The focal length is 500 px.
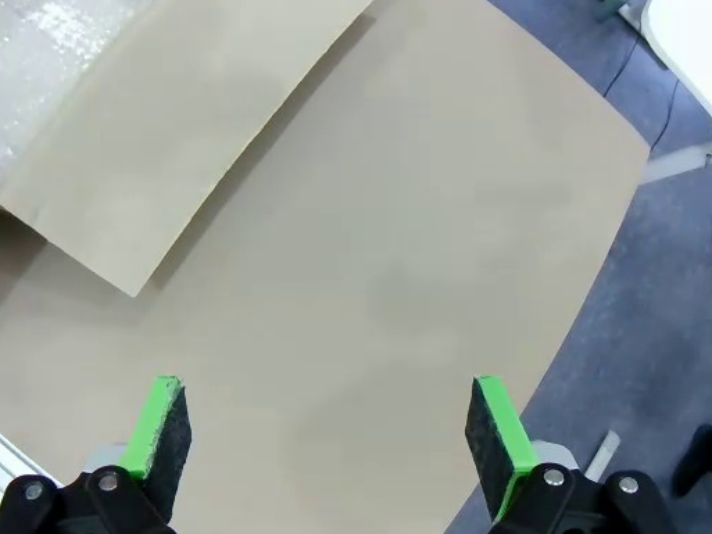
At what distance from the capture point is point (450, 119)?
0.434 meters

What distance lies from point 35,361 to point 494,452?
386mm

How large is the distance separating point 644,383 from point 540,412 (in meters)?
0.428

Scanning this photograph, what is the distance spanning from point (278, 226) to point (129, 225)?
0.120m

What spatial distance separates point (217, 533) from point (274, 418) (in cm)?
11.6

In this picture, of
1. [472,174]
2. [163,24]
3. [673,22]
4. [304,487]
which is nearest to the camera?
[163,24]

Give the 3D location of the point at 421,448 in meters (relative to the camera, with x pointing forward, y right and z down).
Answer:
(0.410, 0.055, 0.156)

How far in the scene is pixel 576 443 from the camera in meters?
1.416

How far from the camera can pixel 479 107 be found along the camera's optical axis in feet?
1.445

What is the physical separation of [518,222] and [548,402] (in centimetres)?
115.0

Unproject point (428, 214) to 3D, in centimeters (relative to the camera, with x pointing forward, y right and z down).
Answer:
(42.4, 6.1, -4.5)

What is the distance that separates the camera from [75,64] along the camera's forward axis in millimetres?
366

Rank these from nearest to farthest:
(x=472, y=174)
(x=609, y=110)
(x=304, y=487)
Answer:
(x=304, y=487), (x=472, y=174), (x=609, y=110)

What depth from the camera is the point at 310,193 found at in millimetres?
406

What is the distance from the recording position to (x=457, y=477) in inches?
16.31

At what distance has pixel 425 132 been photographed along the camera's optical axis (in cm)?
42.8

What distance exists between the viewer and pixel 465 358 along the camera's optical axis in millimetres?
422

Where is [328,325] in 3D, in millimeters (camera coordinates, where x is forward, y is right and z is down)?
(402, -22, 47)

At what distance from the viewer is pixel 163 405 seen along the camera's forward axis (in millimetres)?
118

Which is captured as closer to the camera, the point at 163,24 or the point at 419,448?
the point at 163,24

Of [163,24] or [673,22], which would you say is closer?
[163,24]

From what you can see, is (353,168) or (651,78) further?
(651,78)

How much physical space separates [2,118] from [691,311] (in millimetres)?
1953
